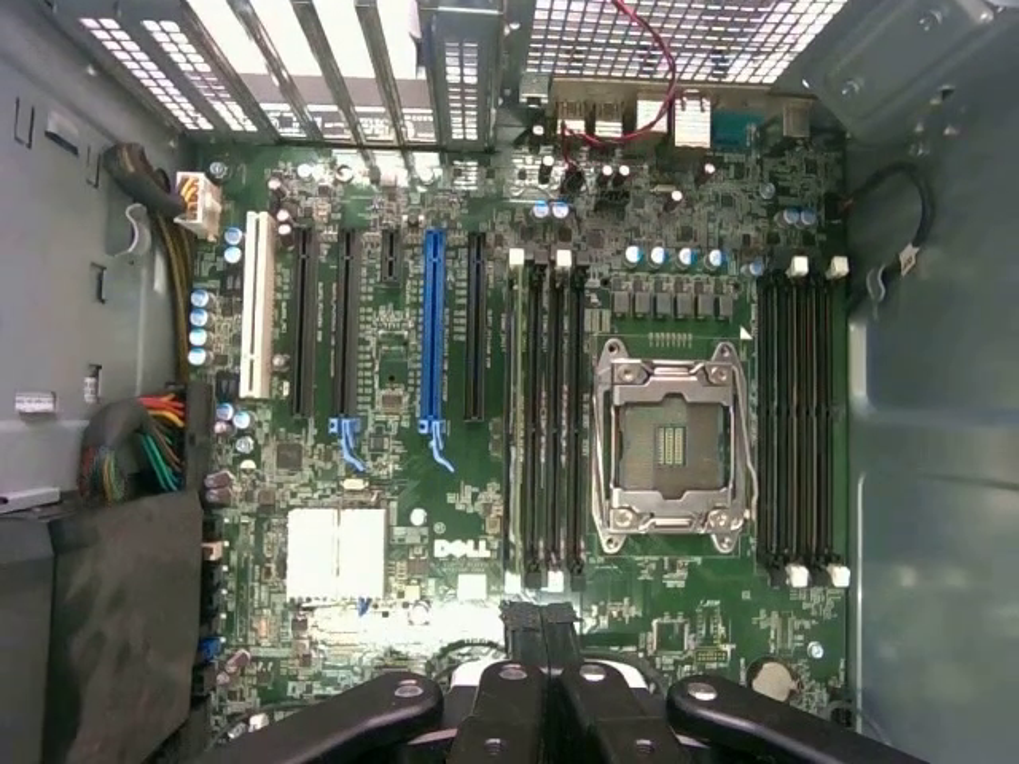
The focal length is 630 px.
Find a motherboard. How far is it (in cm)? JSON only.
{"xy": [518, 373], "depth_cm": 30.4}
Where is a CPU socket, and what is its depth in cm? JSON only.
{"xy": [671, 457], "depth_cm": 30.5}
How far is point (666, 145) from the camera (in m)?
0.295
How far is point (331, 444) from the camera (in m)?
0.299
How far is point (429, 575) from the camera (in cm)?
29.9
